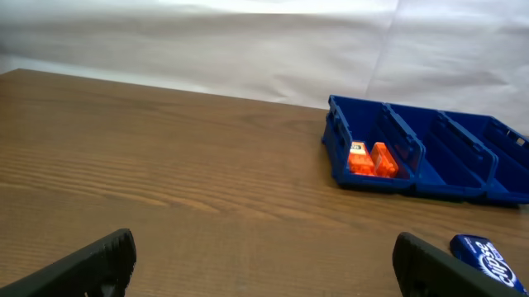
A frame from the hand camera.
The fingertips will meet the blue pack after a gripper-frame move of 22 centimeters right, 15 centimeters down and 15 centimeters forward.
The gap between the jaw tips and the orange box at pixel (x=386, y=167) is about 32 centimeters.
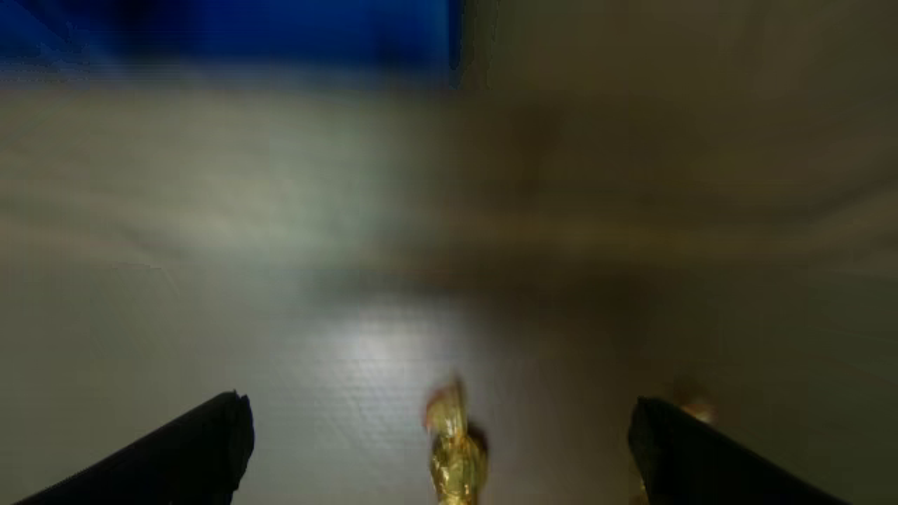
The fingertips will meet the gold-wrapped candy after a gripper-frame move of 0 centimeters right, 9 centimeters down and 6 centimeters forward.
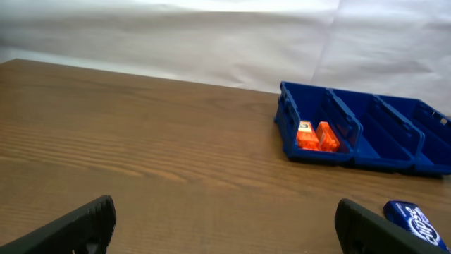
The fingertips will meet the blue pack after a gripper-frame move of 22 centimeters right, 15 centimeters down and 15 centimeters forward.
